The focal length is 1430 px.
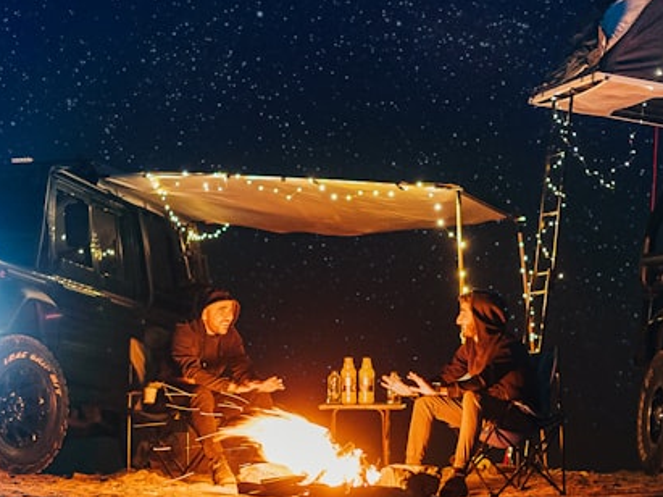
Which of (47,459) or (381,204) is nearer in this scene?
(47,459)

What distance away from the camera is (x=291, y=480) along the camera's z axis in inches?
336

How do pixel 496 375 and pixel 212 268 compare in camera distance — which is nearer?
pixel 496 375

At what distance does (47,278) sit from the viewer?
9646 mm

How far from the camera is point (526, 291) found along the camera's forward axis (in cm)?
1091

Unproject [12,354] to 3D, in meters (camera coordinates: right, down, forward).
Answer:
(-2.00, 0.67, 9.16)

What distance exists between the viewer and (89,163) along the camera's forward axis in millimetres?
10091

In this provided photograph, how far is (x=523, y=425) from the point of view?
8.84 m

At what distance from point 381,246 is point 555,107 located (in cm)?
427

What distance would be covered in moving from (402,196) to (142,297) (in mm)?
2183

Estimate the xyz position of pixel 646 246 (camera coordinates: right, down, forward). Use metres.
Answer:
(2.38, -0.02, 10.71)

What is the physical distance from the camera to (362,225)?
1262 centimetres

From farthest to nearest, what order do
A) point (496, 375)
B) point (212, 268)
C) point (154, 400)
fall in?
point (212, 268)
point (154, 400)
point (496, 375)

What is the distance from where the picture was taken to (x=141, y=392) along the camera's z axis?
10.7 metres

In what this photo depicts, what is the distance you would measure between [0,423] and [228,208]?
11.2 feet

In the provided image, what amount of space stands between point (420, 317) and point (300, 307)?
1234mm

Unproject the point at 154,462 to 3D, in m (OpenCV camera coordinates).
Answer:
(-1.32, 1.60, 10.79)

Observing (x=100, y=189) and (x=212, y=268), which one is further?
(x=212, y=268)

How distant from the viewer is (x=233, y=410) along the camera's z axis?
10.4 m

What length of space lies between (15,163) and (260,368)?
4.74 metres

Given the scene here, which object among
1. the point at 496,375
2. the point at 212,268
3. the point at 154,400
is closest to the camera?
the point at 496,375

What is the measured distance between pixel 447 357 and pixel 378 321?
2.59 ft

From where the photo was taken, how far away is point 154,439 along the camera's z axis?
35.9 ft
